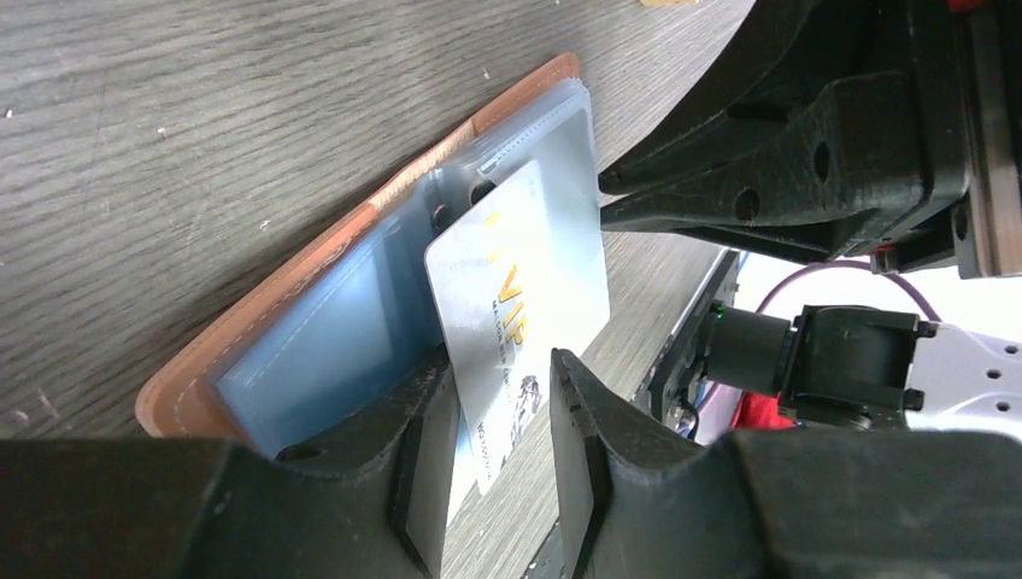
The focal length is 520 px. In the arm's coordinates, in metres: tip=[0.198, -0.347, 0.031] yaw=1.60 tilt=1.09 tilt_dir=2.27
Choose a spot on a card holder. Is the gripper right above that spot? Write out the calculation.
Card holder: pixel (307, 349)
Going straight down, the gripper lands at: (502, 355)
Error right in the picture ≈ -0.055 m
Error up in the picture ≈ 0.020 m
Picture right, in the arm's axes = (cos(yaw), sin(yaw)) = (cos(1.60), sin(1.60)) = (-0.029, 1.000)
Picture up, in the arm's axes = (-sin(yaw), cos(yaw)) = (-1.000, -0.029)
Move = error right × picture right + error up × picture up = -0.055 × (-0.029, 1.000) + 0.020 × (-1.000, -0.029) = (-0.018, -0.056) m
New position = tip + move = (0.198, -0.347) + (-0.018, -0.056) = (0.180, -0.403) m
Length of the move = √((-0.018)² + (-0.056)²) = 0.059 m
Lined up (within 0.02 m)? 0.059 ≥ 0.02, so no
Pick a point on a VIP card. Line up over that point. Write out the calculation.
VIP card: pixel (517, 284)
Going straight down, the gripper lands at: (502, 355)
Error right in the picture ≈ 0.006 m
Error up in the picture ≈ 0.020 m
Picture right, in the arm's axes = (cos(yaw), sin(yaw)) = (cos(1.60), sin(1.60)) = (-0.029, 1.000)
Picture up, in the arm's axes = (-sin(yaw), cos(yaw)) = (-1.000, -0.029)
Move = error right × picture right + error up × picture up = 0.006 × (-0.029, 1.000) + 0.020 × (-1.000, -0.029) = (-0.020, 0.005) m
New position = tip + move = (0.198, -0.347) + (-0.020, 0.005) = (0.178, -0.342) m
Length of the move = √((-0.020)² + 0.005²) = 0.021 m
Lined up before moving (within 0.02 m)? 0.021 ≥ 0.02, so no
